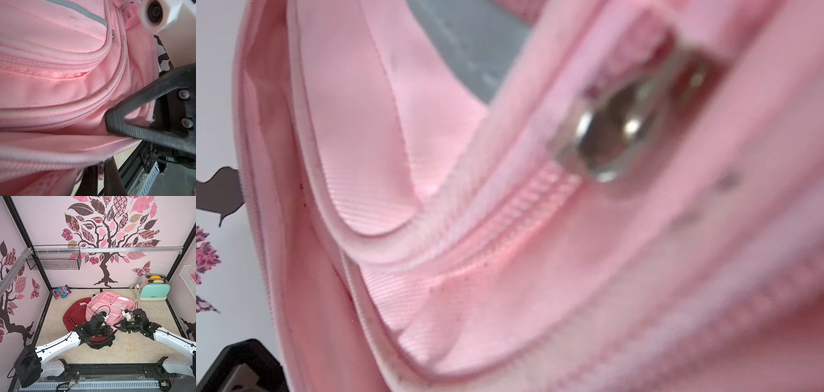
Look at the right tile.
The spot at (602, 30) has a depth from the camera of 5 centimeters.
The Euclidean distance from the spot at (227, 177) to the spot at (462, 226) measures 65 centimeters.
The distance from the spot at (602, 30) to the spot at (209, 236) is 69 centimeters.
The spot at (503, 185) has a depth from the camera of 7 centimeters.
Seen from the camera, of the spot at (209, 236) and the spot at (595, 55) the further one is the spot at (209, 236).
Between the spot at (227, 177) and the spot at (462, 226), the more distant from the lens is the spot at (227, 177).
